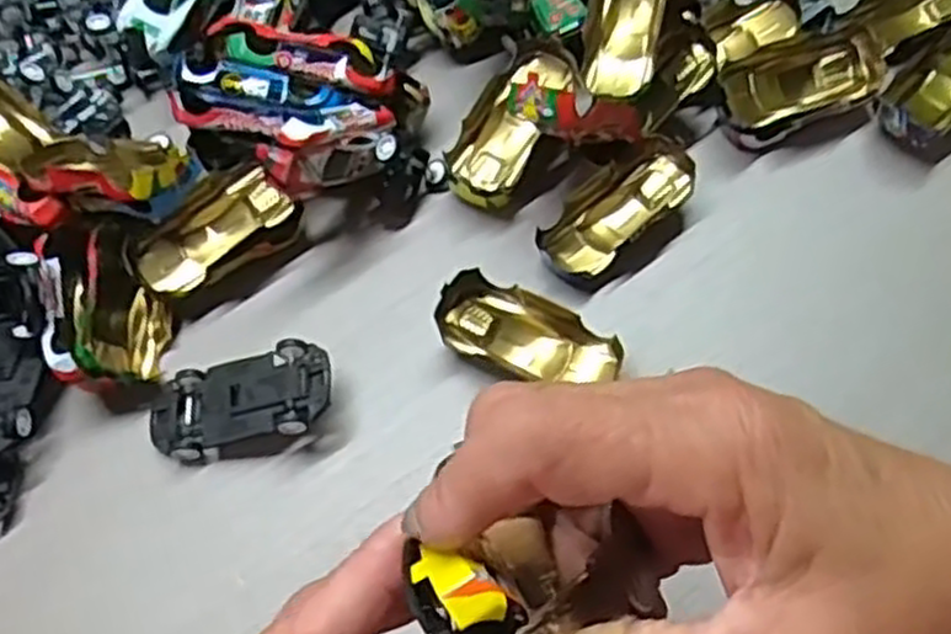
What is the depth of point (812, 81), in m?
0.349
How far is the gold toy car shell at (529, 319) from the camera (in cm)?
31.7
